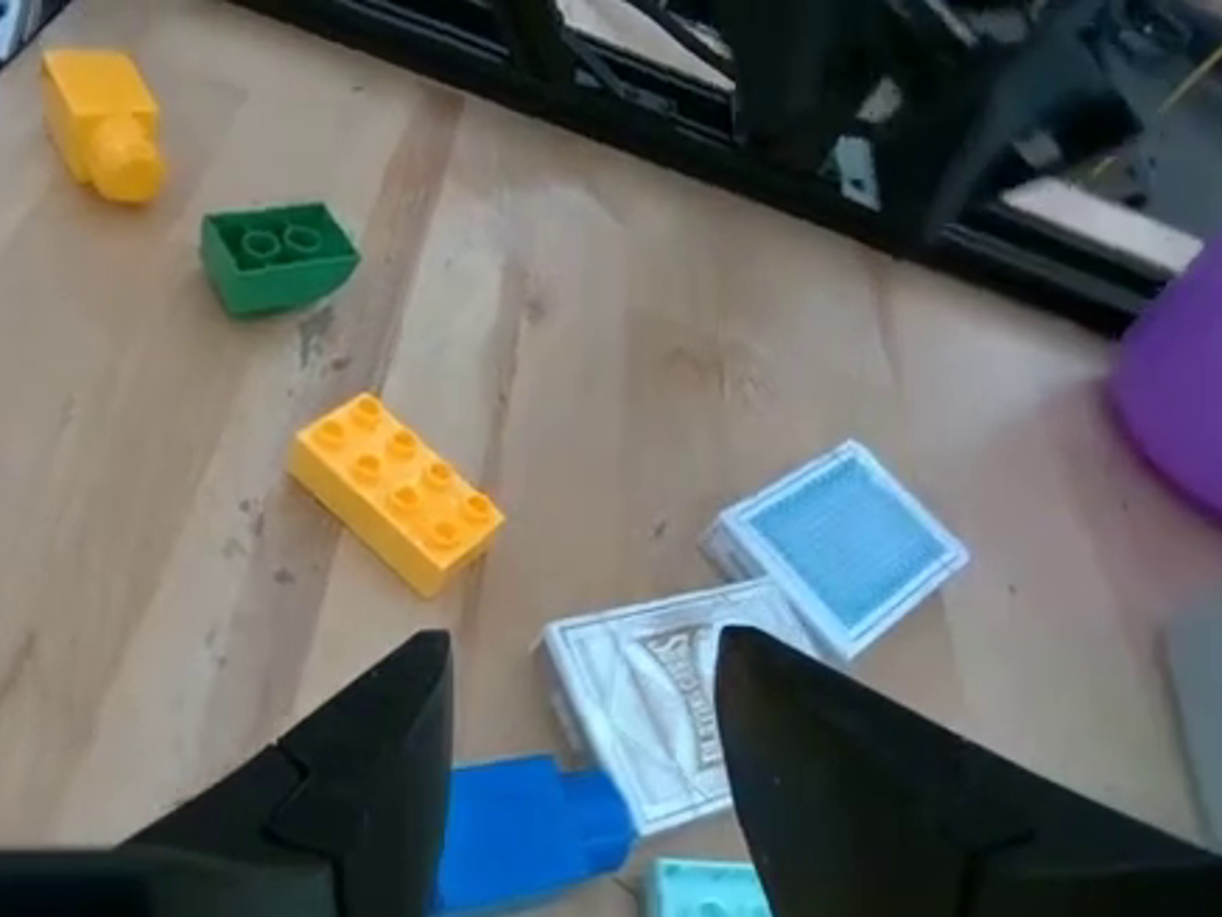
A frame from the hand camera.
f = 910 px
The green brick at pixel <281, 255> is approximately 5.4 cm in width.
Between the blue brick at pixel <535, 820> and the yellow brick at pixel <381, 479>, the nearer to the camera turns out to be the blue brick.
The distance from the camera to the green brick at pixel <281, 255> is 32.7 cm.
The yellow brick at pixel <381, 479> measures 3.4 cm across.
The actual length of the yellow brick at pixel <381, 479> is close to 6.5 cm.
